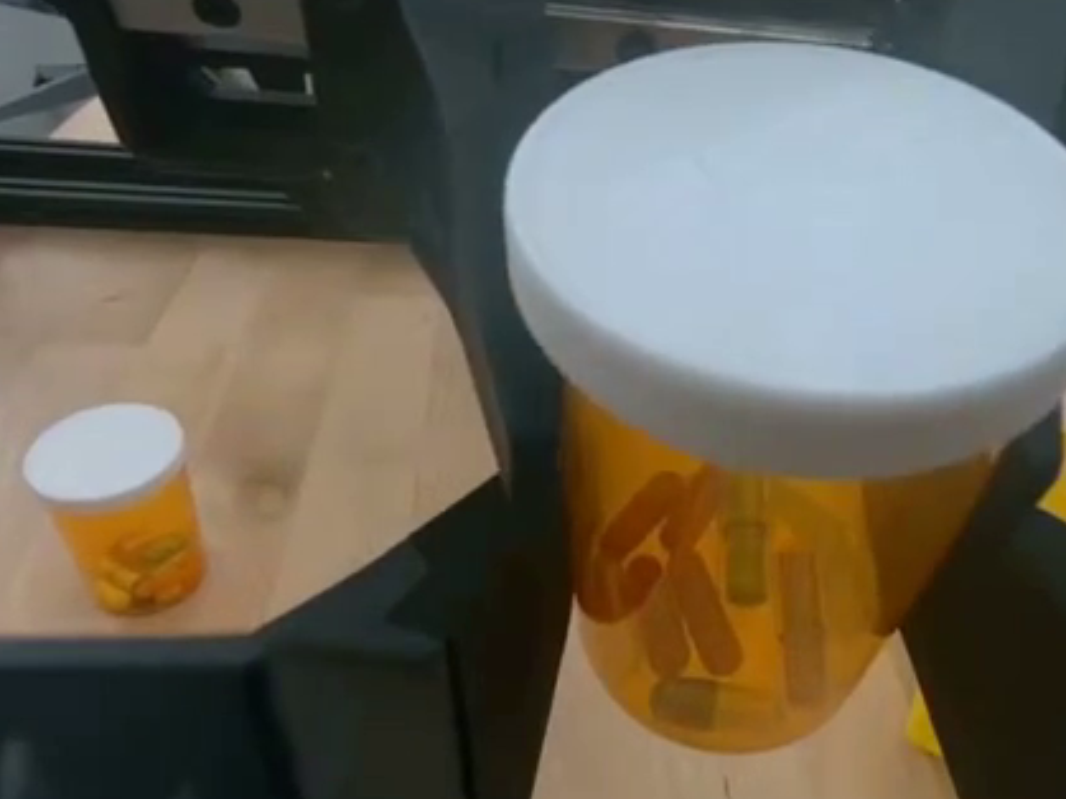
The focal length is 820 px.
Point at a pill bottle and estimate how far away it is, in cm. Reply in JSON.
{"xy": [815, 235], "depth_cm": 5.7}
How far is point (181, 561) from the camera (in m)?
0.291
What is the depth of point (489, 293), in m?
0.092
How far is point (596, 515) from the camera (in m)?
0.071
